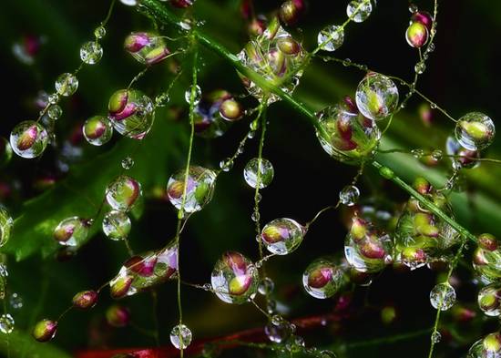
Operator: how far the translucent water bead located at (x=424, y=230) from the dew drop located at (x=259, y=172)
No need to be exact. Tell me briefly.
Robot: About 1 cm.
